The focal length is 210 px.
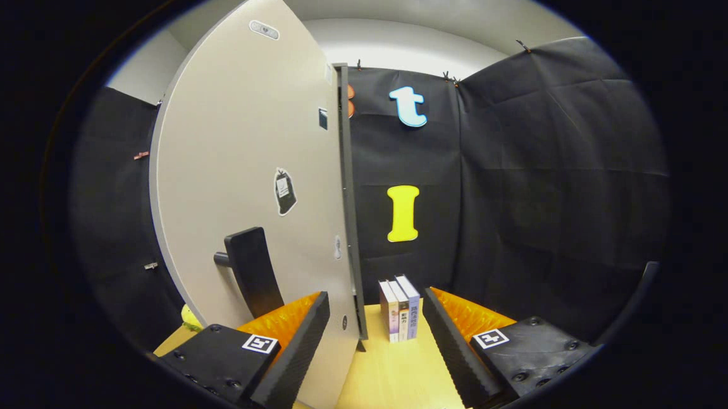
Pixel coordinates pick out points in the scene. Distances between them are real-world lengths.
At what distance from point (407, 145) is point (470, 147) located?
0.332 meters

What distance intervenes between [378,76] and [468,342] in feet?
3.928

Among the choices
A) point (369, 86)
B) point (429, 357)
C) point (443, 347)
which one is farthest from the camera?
point (369, 86)

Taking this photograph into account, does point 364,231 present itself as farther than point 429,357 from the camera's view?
Yes

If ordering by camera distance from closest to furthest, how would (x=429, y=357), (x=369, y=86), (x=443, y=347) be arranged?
(x=443, y=347), (x=429, y=357), (x=369, y=86)

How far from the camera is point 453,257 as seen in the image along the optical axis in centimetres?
101.0

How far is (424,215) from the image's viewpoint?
0.981 m

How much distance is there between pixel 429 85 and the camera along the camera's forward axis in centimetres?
91.3

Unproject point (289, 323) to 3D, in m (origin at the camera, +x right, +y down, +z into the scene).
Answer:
(-0.045, 0.079, 0.097)

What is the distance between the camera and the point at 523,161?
639 millimetres

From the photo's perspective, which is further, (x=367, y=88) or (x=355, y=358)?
(x=367, y=88)

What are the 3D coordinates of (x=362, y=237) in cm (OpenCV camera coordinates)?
(-0.7, 18.0, 98.1)

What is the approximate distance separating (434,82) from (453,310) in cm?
122.0

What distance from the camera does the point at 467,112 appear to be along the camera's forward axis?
904 millimetres

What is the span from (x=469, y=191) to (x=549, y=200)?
0.444 meters

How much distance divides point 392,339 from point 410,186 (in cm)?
76.2

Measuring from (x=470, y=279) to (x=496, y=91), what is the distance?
1100 millimetres

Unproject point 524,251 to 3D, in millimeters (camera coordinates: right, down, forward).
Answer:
(652, 223, 639)

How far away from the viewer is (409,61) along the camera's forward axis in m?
0.932

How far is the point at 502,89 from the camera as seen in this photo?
0.649 m

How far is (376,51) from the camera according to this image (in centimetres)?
91.4

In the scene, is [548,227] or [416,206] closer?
[548,227]

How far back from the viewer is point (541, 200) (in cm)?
57.0
